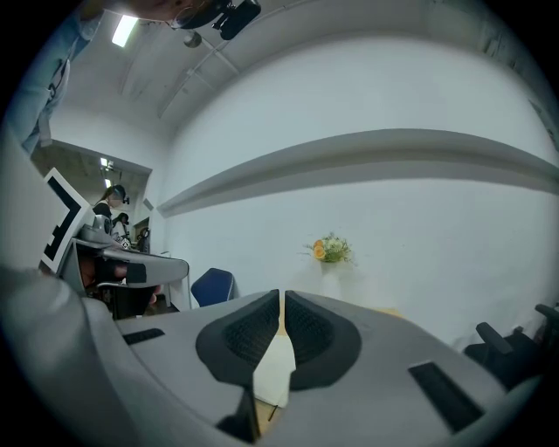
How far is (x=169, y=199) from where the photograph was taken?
1342mm

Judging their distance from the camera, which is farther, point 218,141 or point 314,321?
point 218,141

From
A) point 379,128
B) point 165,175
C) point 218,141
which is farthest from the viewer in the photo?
point 165,175

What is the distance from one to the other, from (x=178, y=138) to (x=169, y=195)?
3.789ft

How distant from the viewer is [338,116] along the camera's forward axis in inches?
19.85

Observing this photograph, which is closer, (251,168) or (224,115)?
(251,168)

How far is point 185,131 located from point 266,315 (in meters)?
2.549

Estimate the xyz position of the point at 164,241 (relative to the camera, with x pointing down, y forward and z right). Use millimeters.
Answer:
(294, 1669, -1861)

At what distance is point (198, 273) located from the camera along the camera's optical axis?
1.100m

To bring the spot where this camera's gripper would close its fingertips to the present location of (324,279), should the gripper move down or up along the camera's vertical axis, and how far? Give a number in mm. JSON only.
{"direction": "down", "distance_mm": 170}

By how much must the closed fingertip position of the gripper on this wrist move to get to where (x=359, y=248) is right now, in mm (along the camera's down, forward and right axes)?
(66, 449, 365)

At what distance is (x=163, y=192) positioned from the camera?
1511mm

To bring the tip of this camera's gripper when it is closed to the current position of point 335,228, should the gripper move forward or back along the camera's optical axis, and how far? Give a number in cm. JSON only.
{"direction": "forward", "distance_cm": 51.3}

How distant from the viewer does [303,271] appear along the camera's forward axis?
0.661 meters

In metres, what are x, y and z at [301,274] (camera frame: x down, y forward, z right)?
(0.273, 0.663, 0.103)

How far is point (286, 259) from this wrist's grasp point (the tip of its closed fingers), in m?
0.630

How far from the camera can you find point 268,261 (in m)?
0.764

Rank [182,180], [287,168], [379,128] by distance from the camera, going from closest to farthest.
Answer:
[379,128], [287,168], [182,180]

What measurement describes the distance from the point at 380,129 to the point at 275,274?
35.20 inches

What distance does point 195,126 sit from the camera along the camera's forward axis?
1.344 meters

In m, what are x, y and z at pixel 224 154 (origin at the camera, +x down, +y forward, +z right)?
(-0.494, 0.852, -0.416)

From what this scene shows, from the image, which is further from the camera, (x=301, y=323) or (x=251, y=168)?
(x=251, y=168)

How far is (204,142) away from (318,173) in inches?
45.34

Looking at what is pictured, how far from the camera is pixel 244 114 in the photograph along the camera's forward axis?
83.5 centimetres

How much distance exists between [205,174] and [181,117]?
2279 millimetres

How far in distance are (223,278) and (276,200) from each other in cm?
68.0

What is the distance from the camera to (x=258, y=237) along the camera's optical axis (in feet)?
2.702
